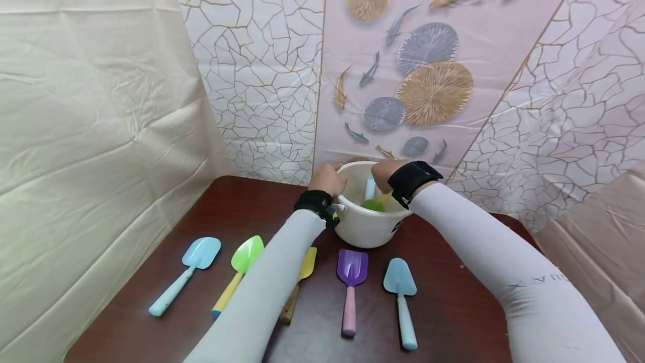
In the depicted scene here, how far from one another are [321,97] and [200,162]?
0.40 m

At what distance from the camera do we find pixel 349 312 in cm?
47.3

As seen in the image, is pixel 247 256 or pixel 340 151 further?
pixel 340 151

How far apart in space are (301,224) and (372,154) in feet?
1.13

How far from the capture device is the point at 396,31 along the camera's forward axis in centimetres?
45.9

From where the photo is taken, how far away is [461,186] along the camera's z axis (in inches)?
27.44

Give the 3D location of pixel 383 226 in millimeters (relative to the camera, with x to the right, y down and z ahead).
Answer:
(154, 119, 567)

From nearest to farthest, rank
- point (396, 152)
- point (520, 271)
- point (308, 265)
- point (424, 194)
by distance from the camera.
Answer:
point (520, 271) < point (424, 194) < point (308, 265) < point (396, 152)

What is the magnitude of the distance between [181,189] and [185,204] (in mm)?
66

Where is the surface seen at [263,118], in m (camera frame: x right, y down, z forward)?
(-0.140, -0.182, 0.643)

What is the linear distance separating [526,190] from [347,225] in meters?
0.55

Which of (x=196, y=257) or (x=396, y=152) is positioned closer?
(x=196, y=257)

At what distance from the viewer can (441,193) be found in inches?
14.28

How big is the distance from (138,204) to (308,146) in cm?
43.9

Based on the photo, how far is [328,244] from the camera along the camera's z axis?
2.028 ft

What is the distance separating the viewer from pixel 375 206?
609mm

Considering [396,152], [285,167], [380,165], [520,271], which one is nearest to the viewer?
[520,271]

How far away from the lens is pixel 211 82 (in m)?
0.56

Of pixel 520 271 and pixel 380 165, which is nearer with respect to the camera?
pixel 520 271

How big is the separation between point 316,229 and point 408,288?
0.27 m

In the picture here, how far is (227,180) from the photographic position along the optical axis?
0.84m

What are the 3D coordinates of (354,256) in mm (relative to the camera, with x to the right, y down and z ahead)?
(90, 203, 591)

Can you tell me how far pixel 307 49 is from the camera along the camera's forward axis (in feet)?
1.71
